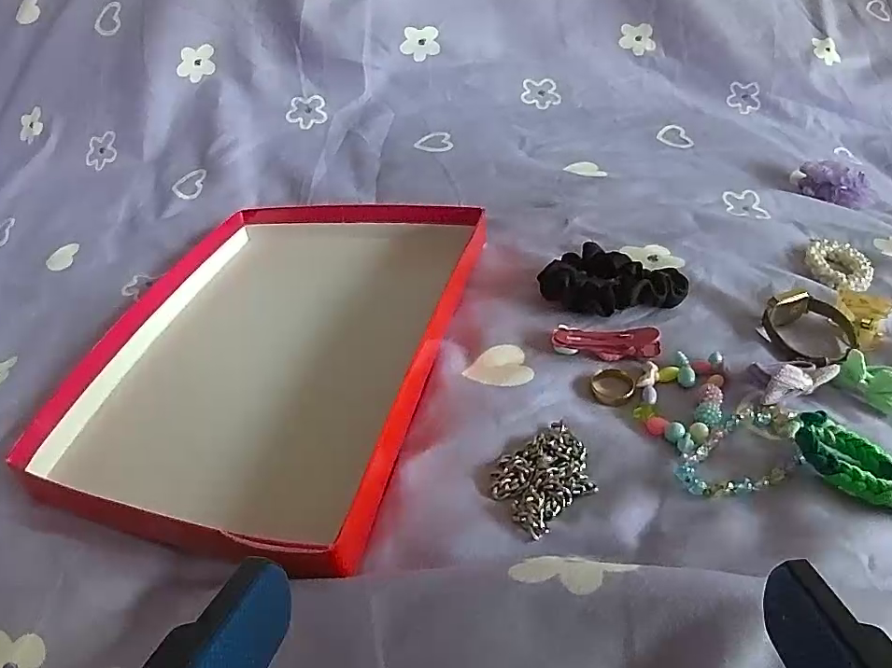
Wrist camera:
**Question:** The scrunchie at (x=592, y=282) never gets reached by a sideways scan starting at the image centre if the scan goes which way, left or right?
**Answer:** left

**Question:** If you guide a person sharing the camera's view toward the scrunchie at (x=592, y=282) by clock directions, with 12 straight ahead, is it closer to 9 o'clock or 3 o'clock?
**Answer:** 3 o'clock

